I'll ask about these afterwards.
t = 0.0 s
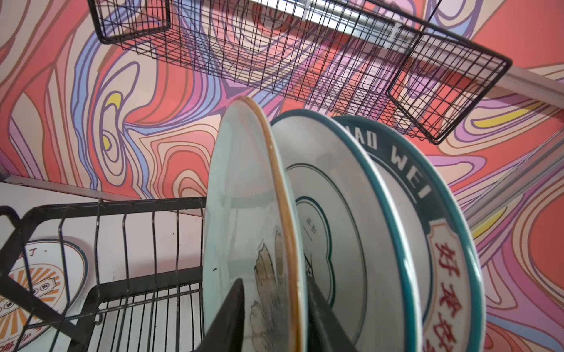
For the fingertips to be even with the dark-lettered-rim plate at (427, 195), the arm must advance 25 mm.
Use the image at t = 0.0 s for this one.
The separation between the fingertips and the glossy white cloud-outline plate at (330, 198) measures 61 mm.
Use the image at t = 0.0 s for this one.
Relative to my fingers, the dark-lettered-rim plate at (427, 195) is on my right.
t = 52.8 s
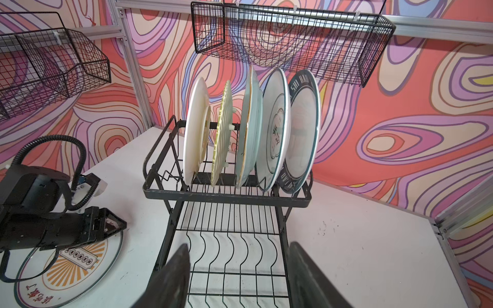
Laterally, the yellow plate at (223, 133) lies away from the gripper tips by 16 mm to the left.
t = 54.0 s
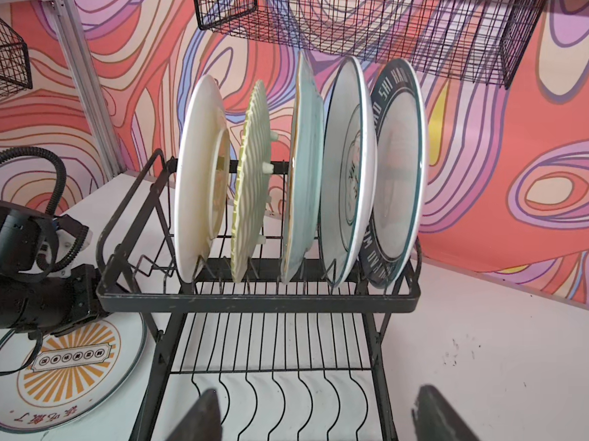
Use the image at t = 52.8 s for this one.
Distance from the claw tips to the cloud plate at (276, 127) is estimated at 250 mm.
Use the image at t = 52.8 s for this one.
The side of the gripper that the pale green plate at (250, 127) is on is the right.
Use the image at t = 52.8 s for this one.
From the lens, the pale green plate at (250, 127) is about 219 mm away.
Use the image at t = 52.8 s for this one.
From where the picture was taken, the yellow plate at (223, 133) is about 240 mm away.
